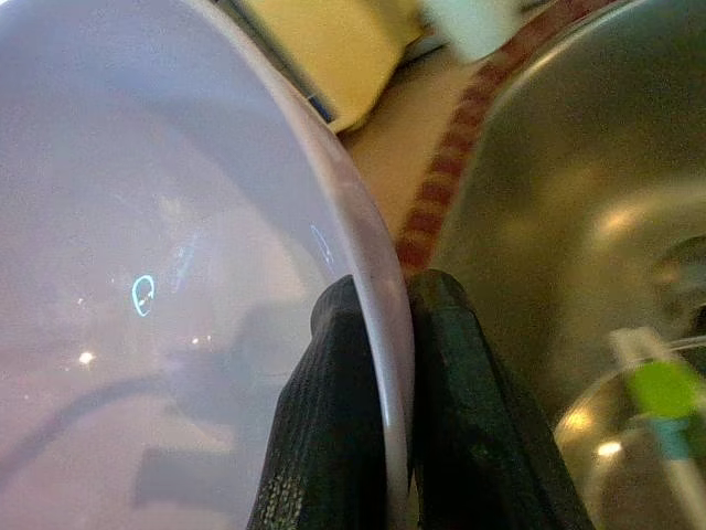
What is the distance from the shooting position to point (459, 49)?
0.276 metres

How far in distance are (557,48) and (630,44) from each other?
3.7 centimetres

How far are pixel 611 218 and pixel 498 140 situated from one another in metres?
0.109

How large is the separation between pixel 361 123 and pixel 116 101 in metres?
0.213

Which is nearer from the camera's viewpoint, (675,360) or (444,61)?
(675,360)

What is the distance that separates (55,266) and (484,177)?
0.654 feet

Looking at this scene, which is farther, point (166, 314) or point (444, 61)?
point (444, 61)

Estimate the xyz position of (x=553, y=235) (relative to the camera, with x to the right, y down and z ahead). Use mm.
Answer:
(129, -14, 286)

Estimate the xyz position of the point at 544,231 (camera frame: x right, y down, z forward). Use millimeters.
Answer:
(121, -17, 280)

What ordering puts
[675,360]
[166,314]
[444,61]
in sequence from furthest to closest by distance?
[444,61]
[675,360]
[166,314]

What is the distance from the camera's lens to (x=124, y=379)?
139 mm

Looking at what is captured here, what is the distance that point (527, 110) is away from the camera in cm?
25.5

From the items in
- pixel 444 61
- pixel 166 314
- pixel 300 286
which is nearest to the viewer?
pixel 300 286

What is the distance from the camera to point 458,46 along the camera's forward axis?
274 millimetres

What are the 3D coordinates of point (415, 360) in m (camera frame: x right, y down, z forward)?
(0.009, 0.016, 0.067)

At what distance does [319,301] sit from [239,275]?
0.174ft

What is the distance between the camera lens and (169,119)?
0.356 ft

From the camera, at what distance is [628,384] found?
22.1 cm

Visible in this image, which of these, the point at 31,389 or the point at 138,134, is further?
the point at 31,389

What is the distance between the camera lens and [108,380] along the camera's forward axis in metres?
0.140

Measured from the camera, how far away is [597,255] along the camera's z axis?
29.5 cm

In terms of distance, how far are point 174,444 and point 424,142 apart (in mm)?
195

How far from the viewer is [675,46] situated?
0.233 metres
